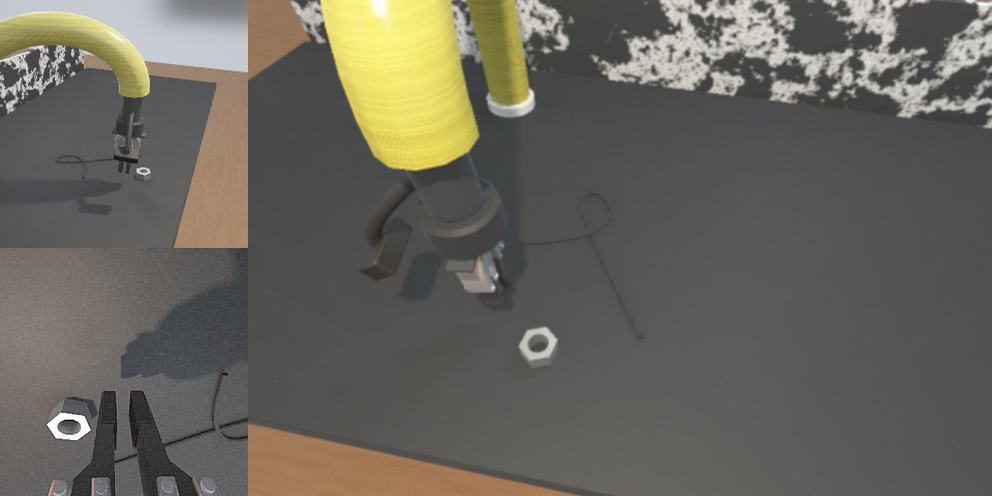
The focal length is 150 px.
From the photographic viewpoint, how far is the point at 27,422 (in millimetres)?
173

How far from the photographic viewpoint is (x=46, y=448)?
202mm

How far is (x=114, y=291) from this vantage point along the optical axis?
117 mm

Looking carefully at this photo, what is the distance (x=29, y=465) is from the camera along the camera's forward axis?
8.49 inches

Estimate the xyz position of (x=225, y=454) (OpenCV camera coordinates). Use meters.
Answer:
(0.164, 0.133, 0.272)

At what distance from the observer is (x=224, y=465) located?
0.960 feet

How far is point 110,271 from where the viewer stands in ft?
0.359

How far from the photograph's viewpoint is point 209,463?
0.923 feet

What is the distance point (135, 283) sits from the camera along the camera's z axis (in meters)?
0.116

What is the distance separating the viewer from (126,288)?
0.384 ft
